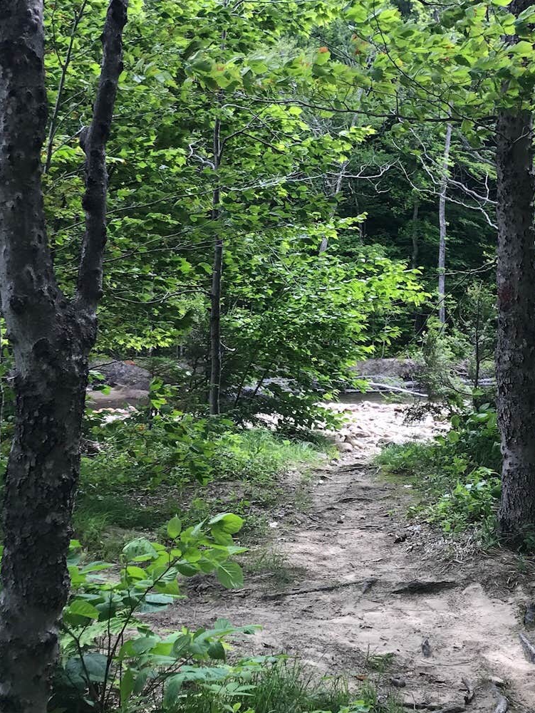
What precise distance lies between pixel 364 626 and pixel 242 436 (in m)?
6.03

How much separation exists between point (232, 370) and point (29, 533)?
9.20 m

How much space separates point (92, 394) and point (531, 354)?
22.3ft

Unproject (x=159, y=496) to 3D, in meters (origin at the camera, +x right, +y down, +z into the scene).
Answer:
(-1.05, 1.38, 8.90)

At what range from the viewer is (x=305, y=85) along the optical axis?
5166 mm

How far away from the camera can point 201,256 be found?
8617 millimetres

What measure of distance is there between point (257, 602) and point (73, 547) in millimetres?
2427

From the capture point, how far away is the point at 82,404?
280 centimetres

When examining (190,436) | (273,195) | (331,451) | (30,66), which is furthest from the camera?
(331,451)

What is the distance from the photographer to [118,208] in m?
7.20

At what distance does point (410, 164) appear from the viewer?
30551mm

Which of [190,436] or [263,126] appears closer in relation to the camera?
[190,436]

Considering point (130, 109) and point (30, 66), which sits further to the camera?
point (130, 109)

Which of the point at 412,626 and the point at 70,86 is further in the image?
the point at 70,86

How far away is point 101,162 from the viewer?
308 cm

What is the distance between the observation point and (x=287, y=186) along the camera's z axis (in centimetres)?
1156

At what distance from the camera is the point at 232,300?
1185 centimetres

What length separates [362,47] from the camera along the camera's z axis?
492 centimetres

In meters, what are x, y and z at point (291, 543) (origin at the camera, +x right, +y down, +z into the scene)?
(0.22, 1.65, 7.86)

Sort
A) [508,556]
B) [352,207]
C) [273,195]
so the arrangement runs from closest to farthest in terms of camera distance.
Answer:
[508,556]
[273,195]
[352,207]

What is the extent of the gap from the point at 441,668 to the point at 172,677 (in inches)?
89.5

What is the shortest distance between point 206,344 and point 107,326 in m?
3.60

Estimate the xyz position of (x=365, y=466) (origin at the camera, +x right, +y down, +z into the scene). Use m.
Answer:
(1.38, 1.52, 12.36)
